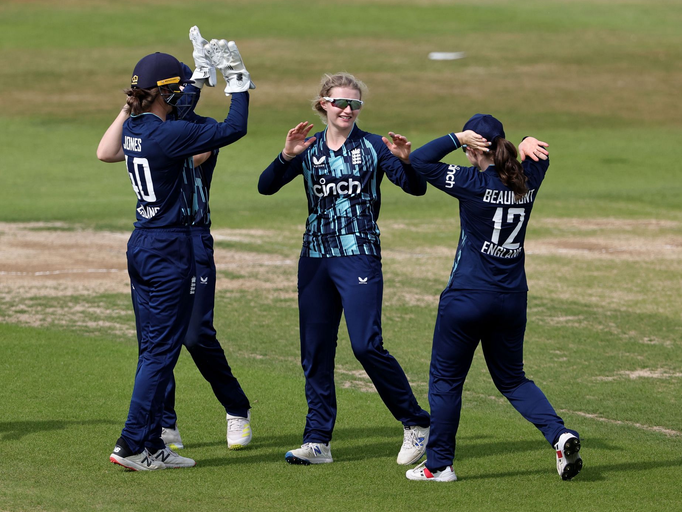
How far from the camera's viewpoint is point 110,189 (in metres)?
41.1

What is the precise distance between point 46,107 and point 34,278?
35929mm

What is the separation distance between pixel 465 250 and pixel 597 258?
1663cm

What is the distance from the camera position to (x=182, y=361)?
17673 millimetres

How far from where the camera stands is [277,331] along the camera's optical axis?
19.9 metres

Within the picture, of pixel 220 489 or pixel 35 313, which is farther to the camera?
pixel 35 313

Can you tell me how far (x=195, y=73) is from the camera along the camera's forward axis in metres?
12.1

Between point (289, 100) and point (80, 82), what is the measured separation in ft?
25.0

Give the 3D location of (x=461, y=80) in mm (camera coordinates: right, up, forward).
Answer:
(3999, 5856, 68747)

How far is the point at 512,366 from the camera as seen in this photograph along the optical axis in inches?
468

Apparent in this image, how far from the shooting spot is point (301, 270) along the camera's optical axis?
1248 cm

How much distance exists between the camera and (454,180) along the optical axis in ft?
37.4

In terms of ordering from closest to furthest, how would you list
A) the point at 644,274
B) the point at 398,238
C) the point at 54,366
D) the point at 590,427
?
the point at 590,427, the point at 54,366, the point at 644,274, the point at 398,238

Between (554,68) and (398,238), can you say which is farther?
(554,68)

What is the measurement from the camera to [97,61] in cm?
7126

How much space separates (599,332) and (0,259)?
975 cm

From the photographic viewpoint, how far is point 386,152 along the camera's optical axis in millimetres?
12476

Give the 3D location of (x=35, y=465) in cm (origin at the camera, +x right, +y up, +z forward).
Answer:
(-175, -120, 1181)

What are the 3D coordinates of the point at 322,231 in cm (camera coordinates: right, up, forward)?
(-11, 15, 1237)

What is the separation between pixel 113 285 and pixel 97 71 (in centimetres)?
4566

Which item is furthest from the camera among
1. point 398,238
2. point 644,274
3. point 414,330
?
point 398,238

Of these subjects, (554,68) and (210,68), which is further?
(554,68)

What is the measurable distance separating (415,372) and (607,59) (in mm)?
59689
